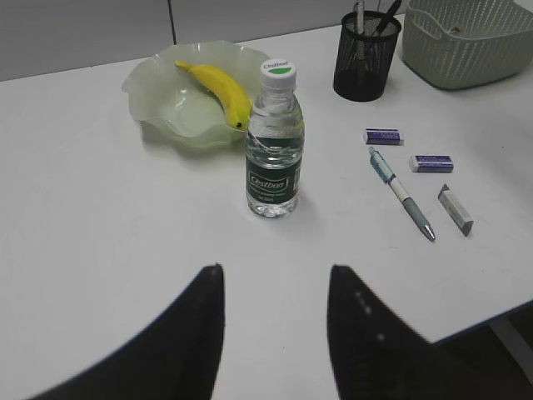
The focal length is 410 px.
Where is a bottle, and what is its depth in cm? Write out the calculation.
Pixel: (273, 142)
Edges: (247, 136), (304, 141)
Size in the image = √((304 - 247)² + (141 - 136)²) = 57 px
Real size ≈ 5.5 cm
Distance = focal length × real size / size in the image = 410 × 5.5 / 57 = 39.6 cm
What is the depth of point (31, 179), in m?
0.482
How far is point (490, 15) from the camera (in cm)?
68.7
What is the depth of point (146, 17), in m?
0.630
